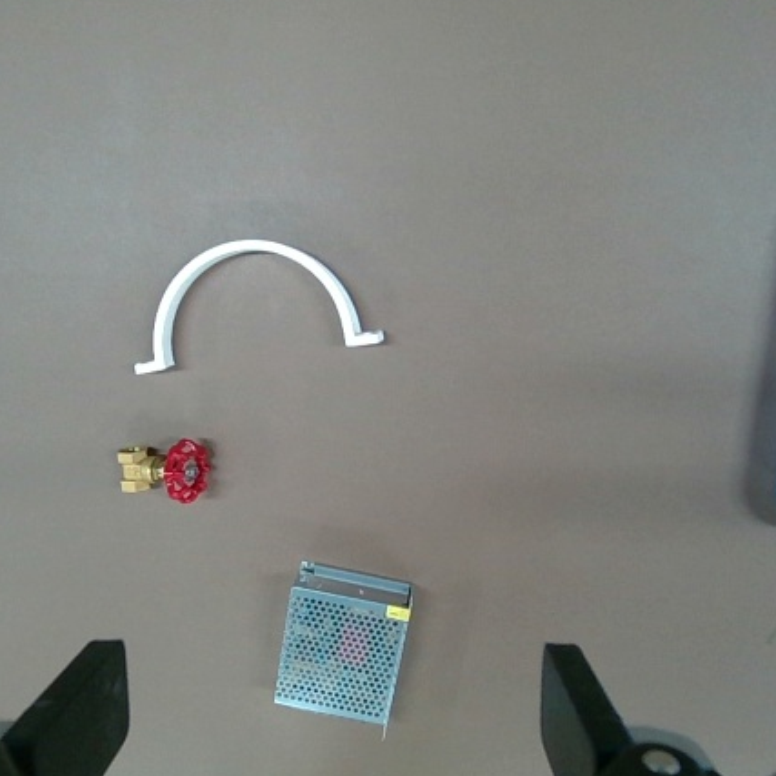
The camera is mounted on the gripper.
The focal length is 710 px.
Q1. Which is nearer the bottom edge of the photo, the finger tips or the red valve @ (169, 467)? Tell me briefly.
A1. The finger tips are closer to the bottom edge than the red valve @ (169, 467).

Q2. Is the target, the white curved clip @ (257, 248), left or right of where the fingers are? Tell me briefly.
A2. From what I can see, left.

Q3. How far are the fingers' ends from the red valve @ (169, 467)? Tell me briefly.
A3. Distance is 42.2 cm.

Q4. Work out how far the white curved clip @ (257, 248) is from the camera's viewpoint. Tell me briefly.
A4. Around 54.4 cm.

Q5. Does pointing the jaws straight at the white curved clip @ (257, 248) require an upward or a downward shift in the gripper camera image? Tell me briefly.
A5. Should be up.

